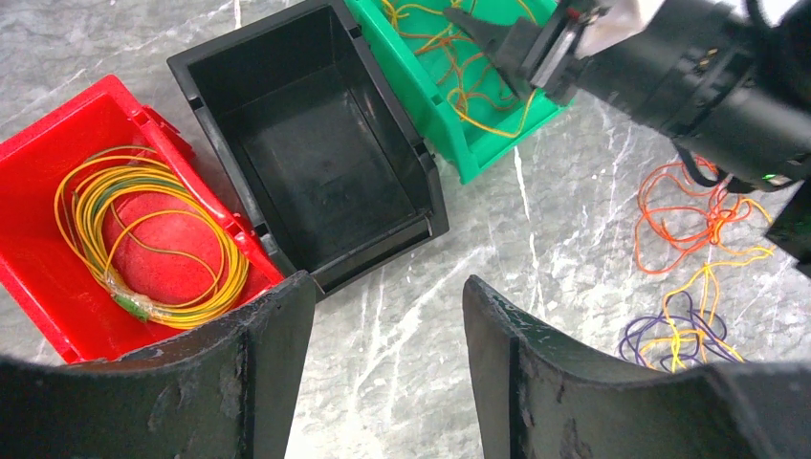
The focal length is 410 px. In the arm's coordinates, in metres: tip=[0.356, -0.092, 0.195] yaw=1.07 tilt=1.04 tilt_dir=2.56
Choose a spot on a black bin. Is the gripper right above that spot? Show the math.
Black bin: at (314, 138)
Going straight down, the gripper lands at: (366, 288)
Offset right in the image ≈ -0.046 m
Offset up in the image ≈ 0.121 m
Image right, in the arm's axes = (cos(yaw), sin(yaw)) = (cos(1.07), sin(1.07)) = (0.480, 0.877)
Image up, in the arm's axes = (-sin(yaw), cos(yaw)) = (-0.877, 0.480)
Move = offset right × image right + offset up × image up = -0.046 × (0.480, 0.877) + 0.121 × (-0.877, 0.480) = (-0.128, 0.018) m
Goal = tip + move = (0.356, -0.092) + (-0.128, 0.018) = (0.228, -0.074) m
Length of the move = √((-0.128)² + 0.018²) = 0.129 m
Lined up (within 0.02 m)? 0.129 ≥ 0.02, so no
